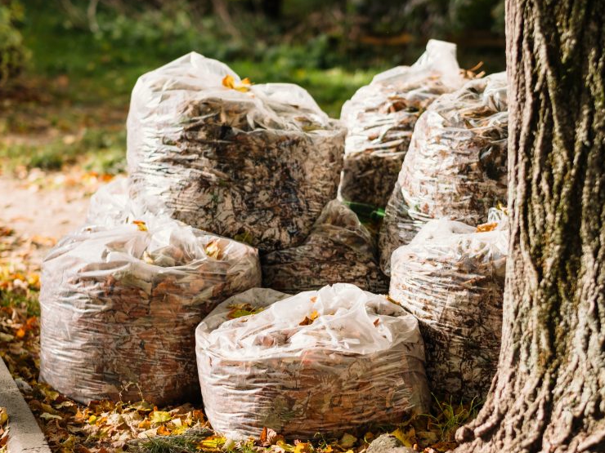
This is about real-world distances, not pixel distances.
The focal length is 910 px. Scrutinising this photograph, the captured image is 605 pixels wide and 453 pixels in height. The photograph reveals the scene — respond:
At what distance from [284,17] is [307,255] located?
38.6 feet

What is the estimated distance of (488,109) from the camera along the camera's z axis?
159 inches

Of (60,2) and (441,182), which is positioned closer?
(441,182)

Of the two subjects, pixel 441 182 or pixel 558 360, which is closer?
pixel 558 360

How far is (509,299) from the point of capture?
2.70 m

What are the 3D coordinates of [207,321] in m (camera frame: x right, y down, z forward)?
(-0.39, 0.39, 3.72)

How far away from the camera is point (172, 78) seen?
4266 mm

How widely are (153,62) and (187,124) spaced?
9.61m

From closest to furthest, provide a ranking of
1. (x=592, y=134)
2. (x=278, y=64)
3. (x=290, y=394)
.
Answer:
1. (x=592, y=134)
2. (x=290, y=394)
3. (x=278, y=64)

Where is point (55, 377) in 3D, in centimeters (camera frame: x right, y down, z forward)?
(-109, 66, 399)

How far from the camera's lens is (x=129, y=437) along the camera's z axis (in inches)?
144

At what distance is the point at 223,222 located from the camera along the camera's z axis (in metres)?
4.10

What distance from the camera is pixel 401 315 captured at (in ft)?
12.3

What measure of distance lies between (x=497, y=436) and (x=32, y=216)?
4.76 metres

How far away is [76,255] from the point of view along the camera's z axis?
3.81 meters

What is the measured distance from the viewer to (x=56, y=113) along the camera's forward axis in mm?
10179

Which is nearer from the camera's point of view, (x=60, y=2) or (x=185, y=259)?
(x=185, y=259)

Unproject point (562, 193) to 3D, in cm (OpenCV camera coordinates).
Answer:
(71, -9, 247)

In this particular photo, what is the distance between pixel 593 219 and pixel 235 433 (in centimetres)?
173

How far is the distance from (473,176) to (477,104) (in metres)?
0.36

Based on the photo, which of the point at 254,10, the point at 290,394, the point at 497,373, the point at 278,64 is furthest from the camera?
the point at 254,10

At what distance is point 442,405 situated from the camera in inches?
146

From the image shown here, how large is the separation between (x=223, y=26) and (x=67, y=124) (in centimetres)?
588
